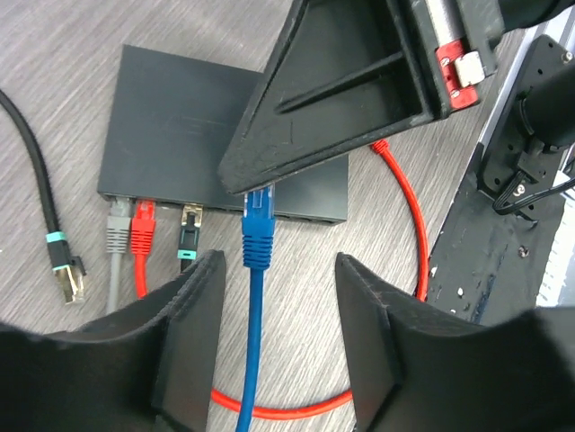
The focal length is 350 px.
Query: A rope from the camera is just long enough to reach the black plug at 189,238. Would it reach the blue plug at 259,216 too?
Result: yes
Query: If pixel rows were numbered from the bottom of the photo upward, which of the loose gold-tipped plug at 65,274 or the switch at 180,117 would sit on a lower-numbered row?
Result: the loose gold-tipped plug
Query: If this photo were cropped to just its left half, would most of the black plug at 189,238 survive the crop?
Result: yes
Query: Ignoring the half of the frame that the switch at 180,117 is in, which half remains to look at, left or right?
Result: right
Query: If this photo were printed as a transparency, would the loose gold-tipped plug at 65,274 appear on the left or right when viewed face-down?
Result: right
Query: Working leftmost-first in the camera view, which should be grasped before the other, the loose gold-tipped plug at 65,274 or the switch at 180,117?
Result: the loose gold-tipped plug
